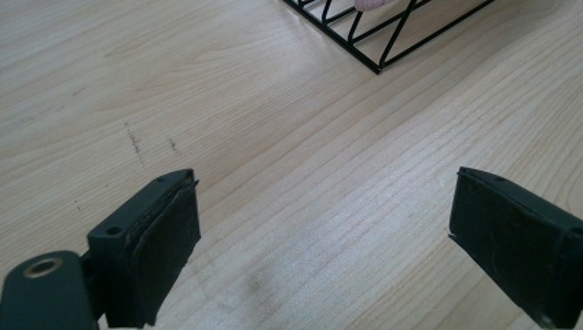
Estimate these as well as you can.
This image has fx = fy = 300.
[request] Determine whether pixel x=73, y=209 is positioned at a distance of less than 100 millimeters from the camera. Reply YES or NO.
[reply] NO
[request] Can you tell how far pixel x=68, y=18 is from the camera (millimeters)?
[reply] 271 millimeters
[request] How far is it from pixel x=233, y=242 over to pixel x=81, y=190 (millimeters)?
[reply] 101 millimeters
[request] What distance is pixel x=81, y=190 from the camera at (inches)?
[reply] 7.0 inches
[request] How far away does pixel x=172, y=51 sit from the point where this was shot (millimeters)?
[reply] 234 millimeters
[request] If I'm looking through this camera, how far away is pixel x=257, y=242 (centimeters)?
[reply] 15.3 centimeters
